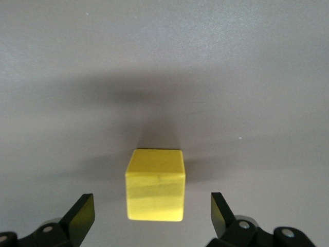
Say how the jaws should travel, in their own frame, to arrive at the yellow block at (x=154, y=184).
Right 0.2 centimeters, up 0.9 centimeters and forward 0.3 centimeters.
